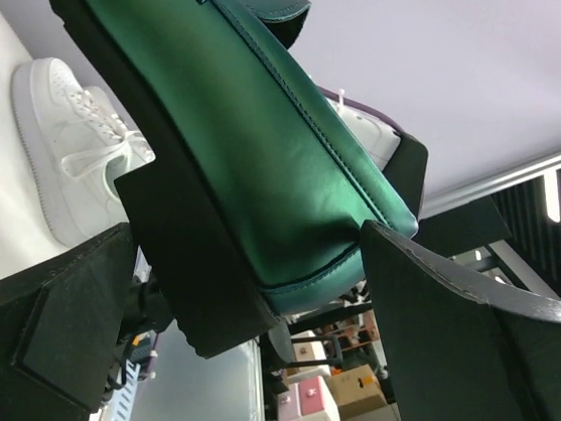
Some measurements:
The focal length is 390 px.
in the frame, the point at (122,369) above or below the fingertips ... below
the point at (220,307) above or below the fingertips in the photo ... below
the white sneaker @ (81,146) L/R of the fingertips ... left
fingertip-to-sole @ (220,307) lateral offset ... left 1 cm
